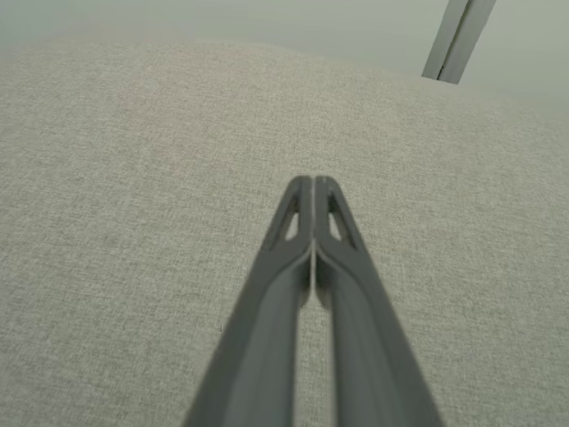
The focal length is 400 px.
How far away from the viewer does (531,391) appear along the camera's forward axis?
194 millimetres

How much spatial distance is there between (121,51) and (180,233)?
25.0 centimetres

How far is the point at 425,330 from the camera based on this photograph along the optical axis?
20.7cm

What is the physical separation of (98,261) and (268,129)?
0.15m

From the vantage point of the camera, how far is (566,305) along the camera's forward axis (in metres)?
0.23

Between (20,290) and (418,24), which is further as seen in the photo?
(418,24)

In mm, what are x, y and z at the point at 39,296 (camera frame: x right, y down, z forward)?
(-114, 39, 194)

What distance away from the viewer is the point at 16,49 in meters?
0.38

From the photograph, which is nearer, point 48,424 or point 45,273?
point 48,424

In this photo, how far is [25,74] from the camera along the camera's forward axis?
33.3 centimetres

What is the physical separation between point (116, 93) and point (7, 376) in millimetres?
220

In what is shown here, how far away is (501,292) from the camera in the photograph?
22.7 centimetres

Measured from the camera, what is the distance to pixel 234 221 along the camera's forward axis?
23.7 cm

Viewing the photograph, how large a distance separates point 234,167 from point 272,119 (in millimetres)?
68

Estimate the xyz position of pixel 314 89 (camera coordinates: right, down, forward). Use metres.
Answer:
(0.028, -0.117, 0.366)

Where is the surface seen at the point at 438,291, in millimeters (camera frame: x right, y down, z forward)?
(85, 43, 222)

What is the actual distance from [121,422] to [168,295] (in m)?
0.06

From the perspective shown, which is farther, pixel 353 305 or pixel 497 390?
pixel 497 390

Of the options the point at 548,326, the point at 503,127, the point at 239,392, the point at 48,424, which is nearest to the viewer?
the point at 239,392

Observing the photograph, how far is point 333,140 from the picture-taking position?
1.000ft

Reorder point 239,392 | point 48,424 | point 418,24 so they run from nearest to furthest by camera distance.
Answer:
point 239,392, point 48,424, point 418,24

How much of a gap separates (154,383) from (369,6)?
0.70m

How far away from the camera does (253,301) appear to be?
71 mm
